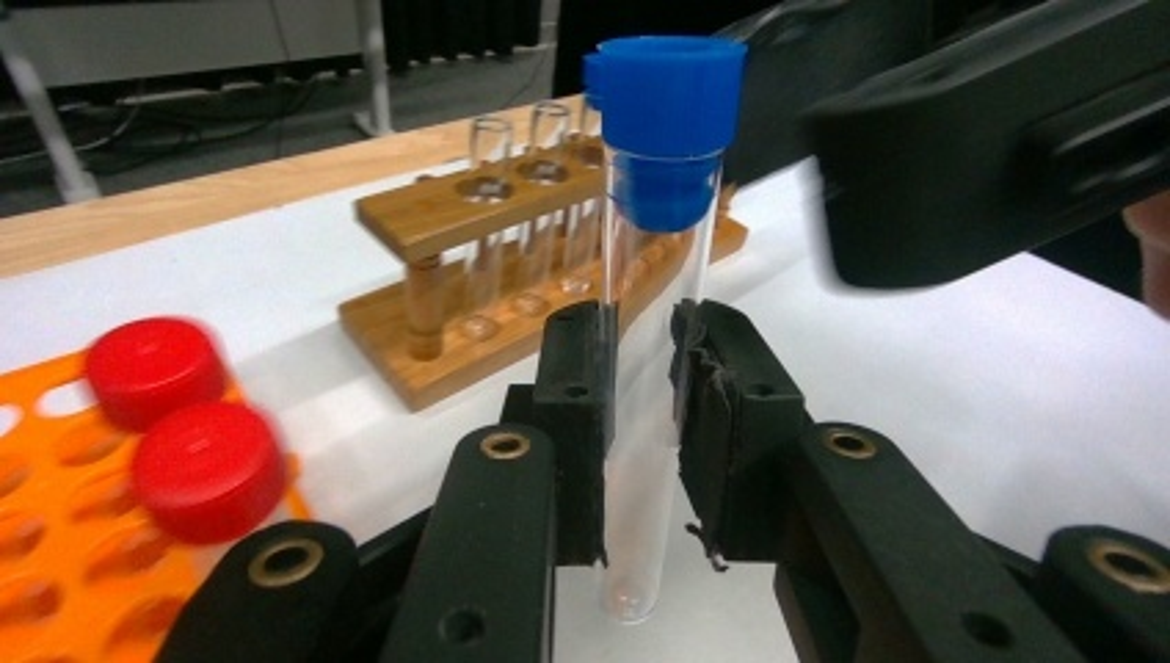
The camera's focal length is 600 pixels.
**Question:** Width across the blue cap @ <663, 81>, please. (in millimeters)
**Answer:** 13 mm

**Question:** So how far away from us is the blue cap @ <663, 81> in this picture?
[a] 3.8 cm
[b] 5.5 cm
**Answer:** [b] 5.5 cm

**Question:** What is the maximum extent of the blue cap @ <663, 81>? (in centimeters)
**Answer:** 1.9 cm

